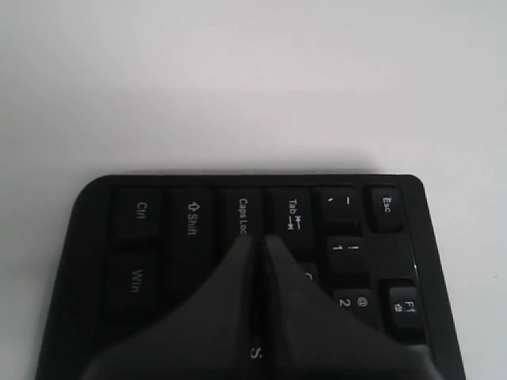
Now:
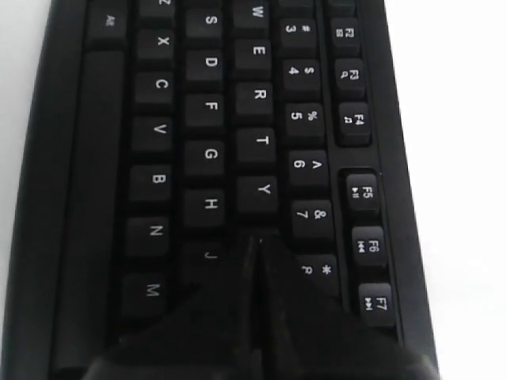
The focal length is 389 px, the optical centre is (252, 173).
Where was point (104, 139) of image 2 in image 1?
out of view
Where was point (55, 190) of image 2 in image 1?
out of view
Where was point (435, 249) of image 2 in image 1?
out of view
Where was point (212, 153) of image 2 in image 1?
out of view
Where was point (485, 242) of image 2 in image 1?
out of view
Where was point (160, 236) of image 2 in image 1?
out of view
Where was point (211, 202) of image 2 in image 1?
out of view
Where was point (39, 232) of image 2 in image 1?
out of view
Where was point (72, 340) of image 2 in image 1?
out of view
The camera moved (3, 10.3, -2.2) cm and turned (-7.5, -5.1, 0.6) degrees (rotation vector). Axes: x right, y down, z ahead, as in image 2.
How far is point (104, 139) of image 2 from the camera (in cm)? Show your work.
Match in image 1: out of view, so can't triangulate
Estimated depth ≈ 14.2 cm
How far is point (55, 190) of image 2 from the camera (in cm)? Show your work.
Match in image 1: out of view, so can't triangulate
Estimated depth ≈ 14.0 cm
